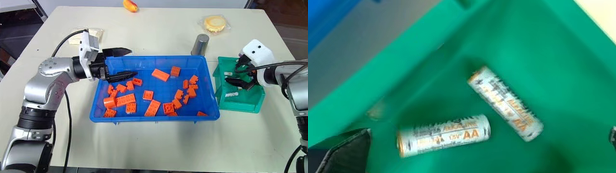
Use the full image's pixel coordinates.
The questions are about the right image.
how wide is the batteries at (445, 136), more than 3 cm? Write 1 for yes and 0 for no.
0
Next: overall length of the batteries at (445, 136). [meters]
0.057
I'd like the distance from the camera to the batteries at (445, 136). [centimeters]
18.9
